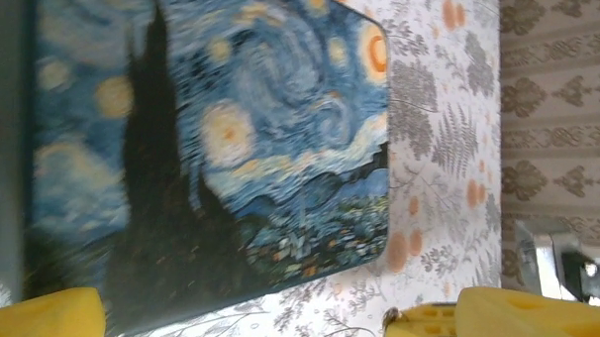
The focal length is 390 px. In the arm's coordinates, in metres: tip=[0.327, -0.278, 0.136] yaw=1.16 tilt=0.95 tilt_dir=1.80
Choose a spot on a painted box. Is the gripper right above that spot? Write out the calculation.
Painted box: pixel (189, 163)
Going straight down, the gripper lands at: (190, 274)
Error right in the picture ≈ 0.000 m
Error up in the picture ≈ 0.036 m
Picture right, in the arm's axes = (cos(yaw), sin(yaw)) = (cos(1.16), sin(1.16)) = (0.399, 0.917)
Picture up, in the arm's axes = (-sin(yaw), cos(yaw)) = (-0.917, 0.399)
Move = error right * picture right + error up * picture up = 0.000 * (0.399, 0.917) + 0.036 * (-0.917, 0.399) = (-0.033, 0.014) m
Target = tip + move = (0.327, -0.278) + (-0.033, 0.014) = (0.294, -0.264) m
Distance to move = sqrt((-0.033)^2 + 0.014^2) = 0.036 m
Lined up (within 0.02 m)? 0.036 >= 0.02, so no
